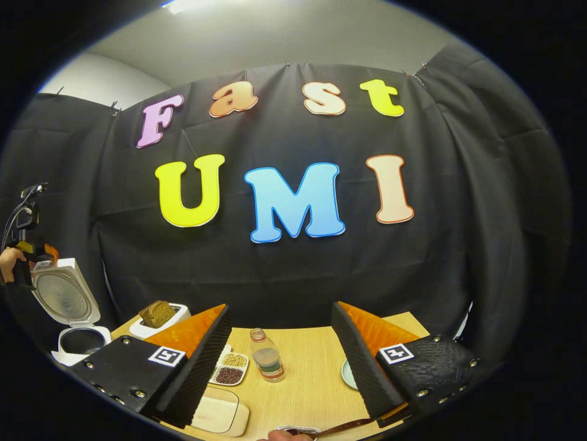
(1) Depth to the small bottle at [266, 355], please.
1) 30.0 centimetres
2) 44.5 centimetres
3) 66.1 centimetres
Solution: 1
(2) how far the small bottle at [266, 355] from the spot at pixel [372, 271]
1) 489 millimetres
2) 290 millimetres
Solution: 1
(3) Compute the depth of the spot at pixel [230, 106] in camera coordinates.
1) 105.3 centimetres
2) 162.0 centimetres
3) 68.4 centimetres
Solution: 3
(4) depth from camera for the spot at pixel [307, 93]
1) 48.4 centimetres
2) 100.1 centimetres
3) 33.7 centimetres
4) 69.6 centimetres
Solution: 4
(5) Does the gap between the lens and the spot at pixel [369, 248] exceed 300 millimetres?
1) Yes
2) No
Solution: 1
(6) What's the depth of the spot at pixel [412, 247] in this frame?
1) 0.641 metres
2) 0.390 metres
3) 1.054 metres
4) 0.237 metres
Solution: 1
